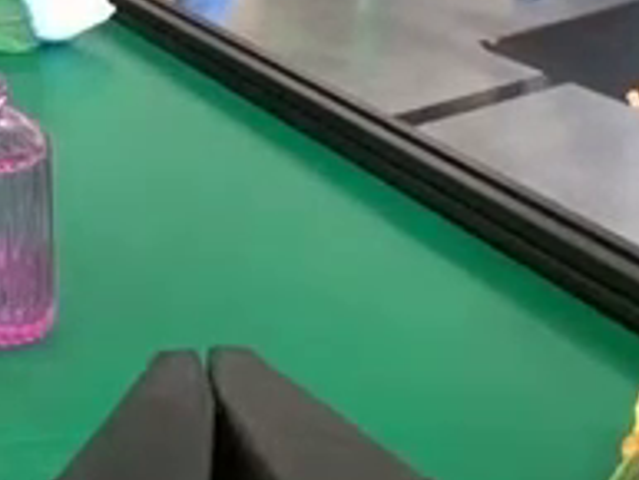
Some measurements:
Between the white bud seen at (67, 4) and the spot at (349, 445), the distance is 52.9 cm.
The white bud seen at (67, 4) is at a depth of 57.1 cm.
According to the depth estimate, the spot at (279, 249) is 41.7 cm from the camera.
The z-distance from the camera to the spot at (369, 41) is 307.1 cm.
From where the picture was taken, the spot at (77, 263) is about 39.1 cm away.
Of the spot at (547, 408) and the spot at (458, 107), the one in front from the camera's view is the spot at (547, 408).
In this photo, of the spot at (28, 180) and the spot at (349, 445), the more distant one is the spot at (28, 180).
